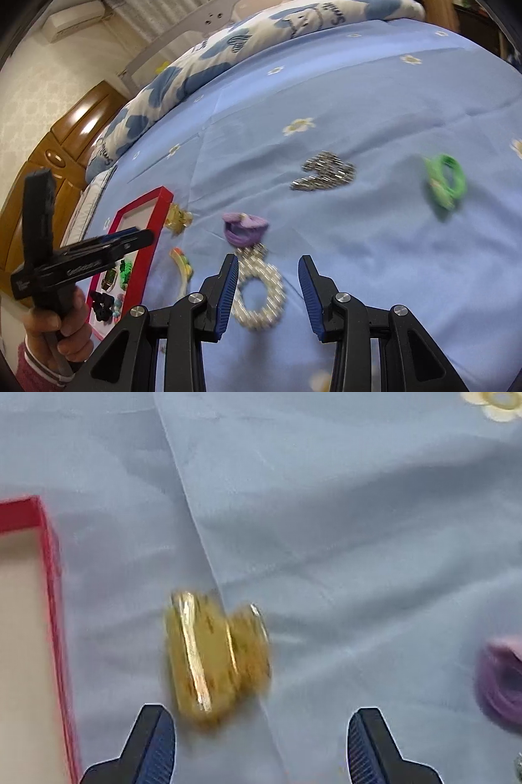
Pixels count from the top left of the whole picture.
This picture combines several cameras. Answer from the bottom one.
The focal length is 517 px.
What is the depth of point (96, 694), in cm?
17.0
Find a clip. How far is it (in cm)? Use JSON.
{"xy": [213, 664], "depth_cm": 15.7}
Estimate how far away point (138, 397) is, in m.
0.228
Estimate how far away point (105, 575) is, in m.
0.189
